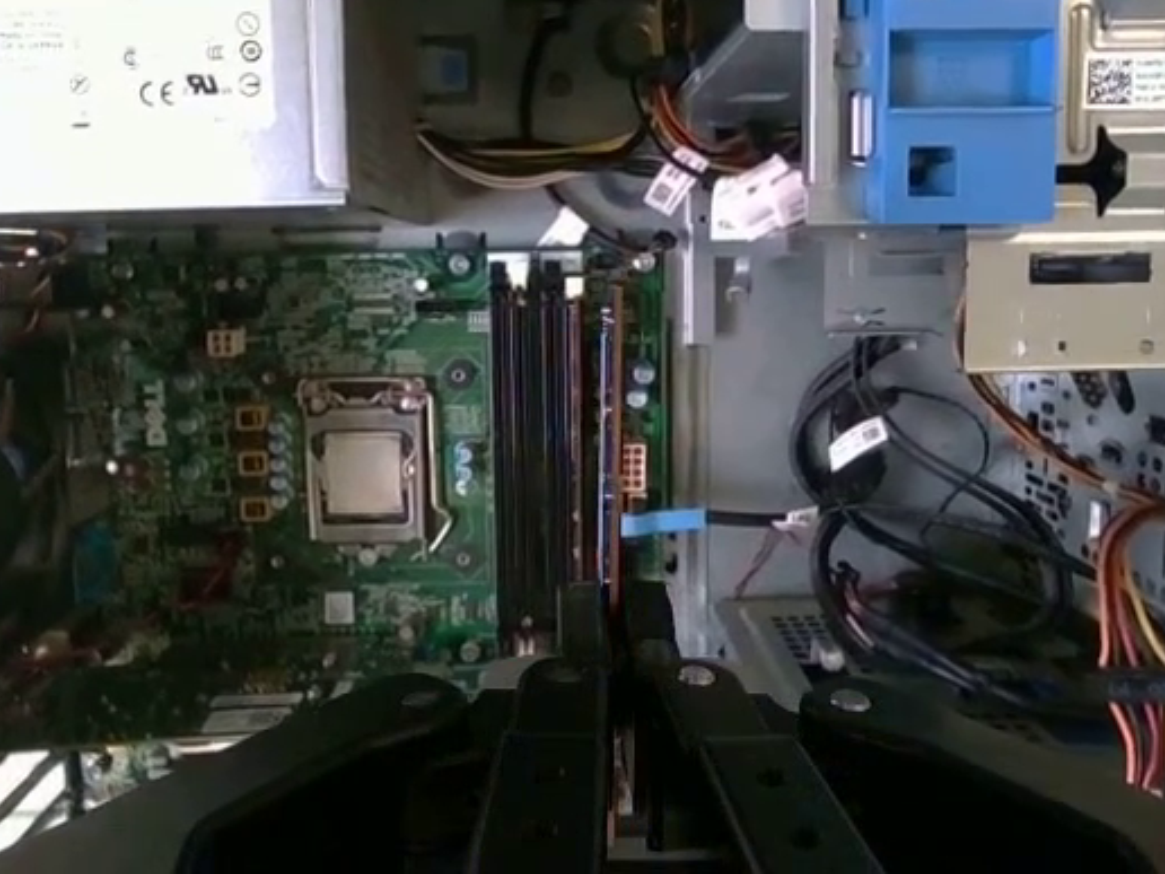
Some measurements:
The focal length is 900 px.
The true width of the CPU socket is 5.1cm.
